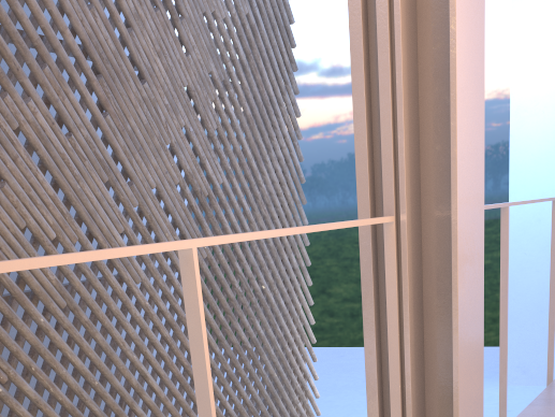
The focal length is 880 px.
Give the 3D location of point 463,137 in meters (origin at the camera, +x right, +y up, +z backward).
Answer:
(0.27, 0.09, -1.41)

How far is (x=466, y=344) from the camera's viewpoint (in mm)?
1426

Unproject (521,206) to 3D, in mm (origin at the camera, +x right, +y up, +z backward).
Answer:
(2413, 17, -9390)

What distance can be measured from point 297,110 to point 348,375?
19.0ft

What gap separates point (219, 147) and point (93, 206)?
1145 mm

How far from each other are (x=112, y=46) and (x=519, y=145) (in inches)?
253

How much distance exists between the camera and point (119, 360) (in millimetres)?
3416

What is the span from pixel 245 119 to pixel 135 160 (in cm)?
112

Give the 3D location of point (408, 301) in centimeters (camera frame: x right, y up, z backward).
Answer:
(20, -13, -142)

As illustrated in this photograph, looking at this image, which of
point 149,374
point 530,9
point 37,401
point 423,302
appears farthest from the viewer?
point 530,9

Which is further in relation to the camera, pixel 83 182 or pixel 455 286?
pixel 83 182

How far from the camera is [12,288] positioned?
2907mm

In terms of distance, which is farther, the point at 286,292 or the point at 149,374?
the point at 286,292

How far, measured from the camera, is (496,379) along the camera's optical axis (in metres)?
9.78

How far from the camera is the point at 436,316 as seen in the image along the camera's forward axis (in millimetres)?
1475

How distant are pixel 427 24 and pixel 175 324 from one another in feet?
8.46

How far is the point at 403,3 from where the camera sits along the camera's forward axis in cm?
143

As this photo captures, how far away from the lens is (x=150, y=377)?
142 inches

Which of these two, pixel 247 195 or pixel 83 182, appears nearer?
pixel 83 182

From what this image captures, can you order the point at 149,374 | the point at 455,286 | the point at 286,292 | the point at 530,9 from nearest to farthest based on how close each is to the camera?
the point at 455,286 < the point at 149,374 < the point at 286,292 < the point at 530,9

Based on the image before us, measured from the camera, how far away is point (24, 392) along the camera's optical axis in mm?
2889

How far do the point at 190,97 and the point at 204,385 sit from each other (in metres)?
3.52

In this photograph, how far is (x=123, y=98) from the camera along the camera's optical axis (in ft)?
12.2
